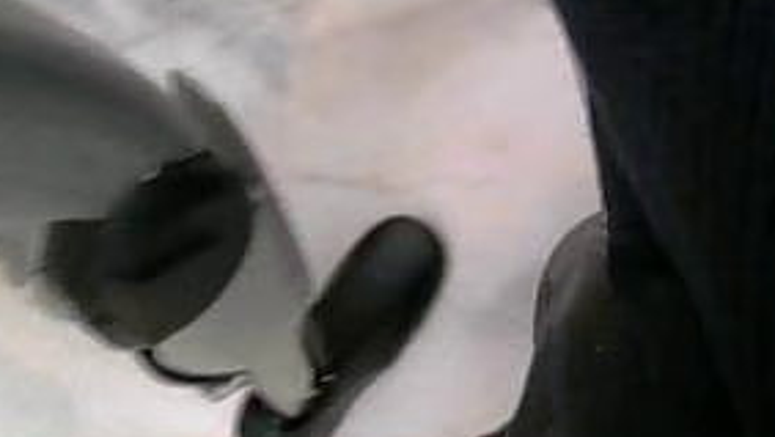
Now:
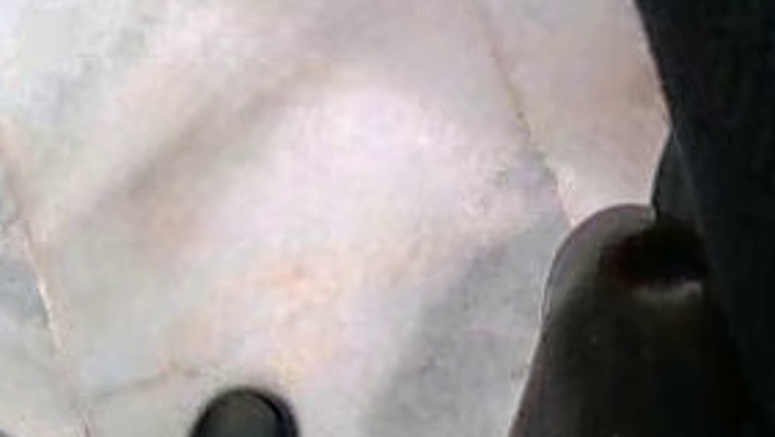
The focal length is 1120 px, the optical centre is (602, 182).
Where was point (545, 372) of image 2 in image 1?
on the gripper
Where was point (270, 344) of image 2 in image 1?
[455, 195]
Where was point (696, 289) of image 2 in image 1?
on the gripper
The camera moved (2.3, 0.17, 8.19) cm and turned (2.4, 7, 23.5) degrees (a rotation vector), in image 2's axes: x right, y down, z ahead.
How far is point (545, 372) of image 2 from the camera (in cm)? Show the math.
In image 1: it moves with the camera, so can't triangulate
Depth ≈ 6.7 cm
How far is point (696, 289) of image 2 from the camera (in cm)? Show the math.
In image 1: it moves with the camera, so can't triangulate
Depth ≈ 6.7 cm
